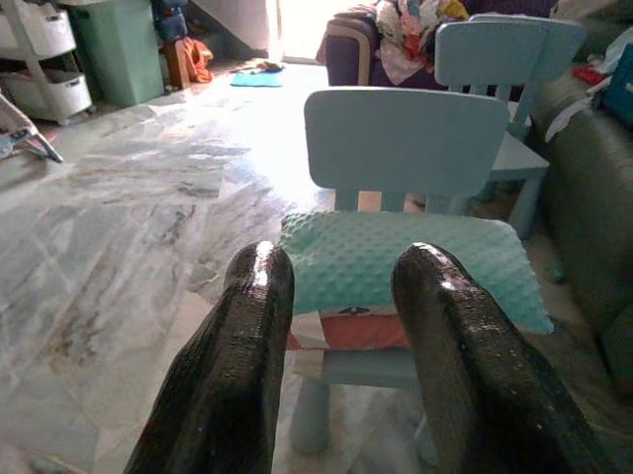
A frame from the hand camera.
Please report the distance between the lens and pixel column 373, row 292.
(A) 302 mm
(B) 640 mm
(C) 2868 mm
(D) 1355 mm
(B) 640 mm
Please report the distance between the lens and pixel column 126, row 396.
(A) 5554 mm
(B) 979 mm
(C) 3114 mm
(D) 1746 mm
(B) 979 mm
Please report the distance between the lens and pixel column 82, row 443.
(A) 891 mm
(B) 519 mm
(A) 891 mm
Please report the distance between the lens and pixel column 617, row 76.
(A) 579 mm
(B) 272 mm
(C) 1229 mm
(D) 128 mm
(C) 1229 mm
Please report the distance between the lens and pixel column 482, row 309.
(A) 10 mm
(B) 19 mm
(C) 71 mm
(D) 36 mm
(C) 71 mm
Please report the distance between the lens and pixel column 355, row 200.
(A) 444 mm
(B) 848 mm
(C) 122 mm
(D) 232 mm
(B) 848 mm
